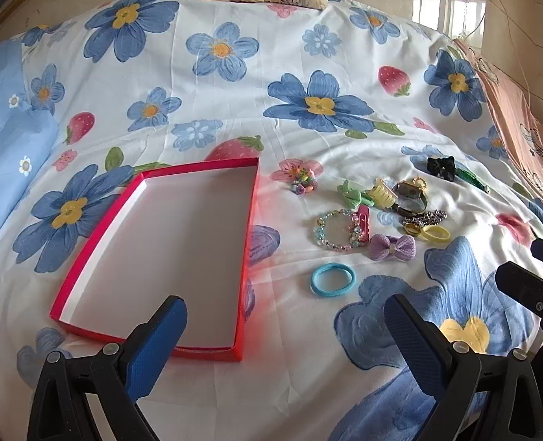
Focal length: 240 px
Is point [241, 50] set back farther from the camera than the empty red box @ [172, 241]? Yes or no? Yes
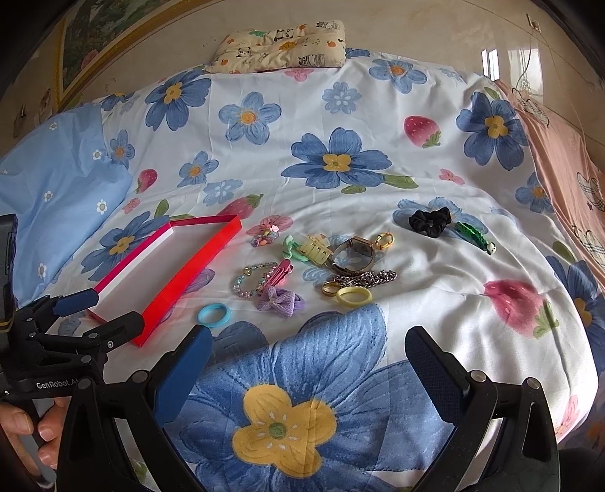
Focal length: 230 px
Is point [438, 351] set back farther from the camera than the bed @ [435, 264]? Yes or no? No
